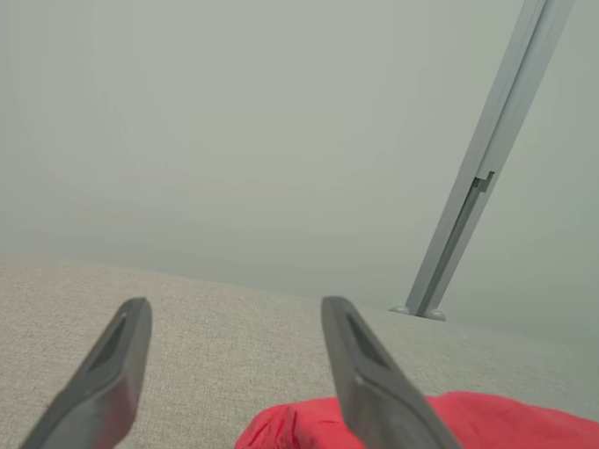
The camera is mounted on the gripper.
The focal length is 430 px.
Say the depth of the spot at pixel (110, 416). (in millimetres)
72 millimetres, roughly.
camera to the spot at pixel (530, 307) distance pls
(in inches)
Maybe 33.3 inches.
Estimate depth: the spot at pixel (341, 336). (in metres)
It's about 0.088 metres away.
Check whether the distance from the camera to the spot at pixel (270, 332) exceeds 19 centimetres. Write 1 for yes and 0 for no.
1
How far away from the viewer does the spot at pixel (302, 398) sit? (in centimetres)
Around 30.0 centimetres.
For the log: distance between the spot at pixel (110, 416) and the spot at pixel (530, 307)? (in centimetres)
Estimated: 90.6 centimetres.
